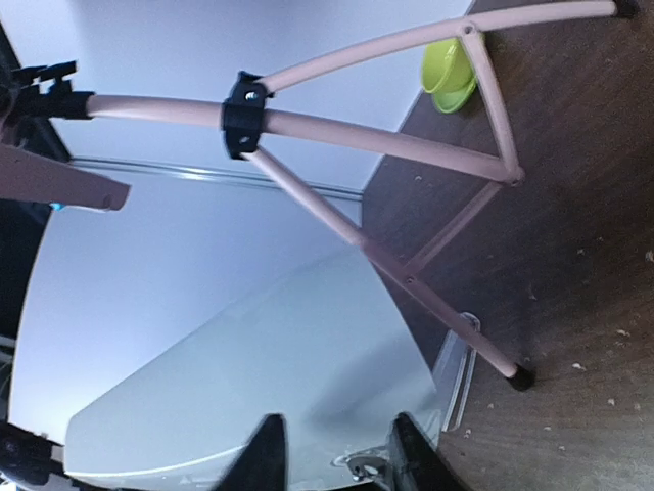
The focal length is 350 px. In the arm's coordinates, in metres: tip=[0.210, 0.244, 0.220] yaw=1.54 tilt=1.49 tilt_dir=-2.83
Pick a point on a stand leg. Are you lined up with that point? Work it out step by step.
Stand leg: pixel (262, 159)
Spot straight below the gripper: right of the picture
Gap right in the picture: about -0.026 m
Gap up in the picture: about 0.179 m
Picture right, in the arm's axes = (cos(yaw), sin(yaw)) = (cos(1.54), sin(1.54)) = (0.031, 1.000)
Picture up, in the arm's axes = (-sin(yaw), cos(yaw)) = (-1.000, 0.031)
Move = gap right * picture right + gap up * picture up = -0.026 * (0.031, 1.000) + 0.179 * (-1.000, 0.031) = (-0.180, -0.020) m
Goal = tip + move = (0.210, 0.244) + (-0.180, -0.020) = (0.030, 0.224) m
Length of the move = sqrt((-0.180)^2 + (-0.020)^2) = 0.181 m
Lined up (within 0.02 m)? 0.181 >= 0.02, so no
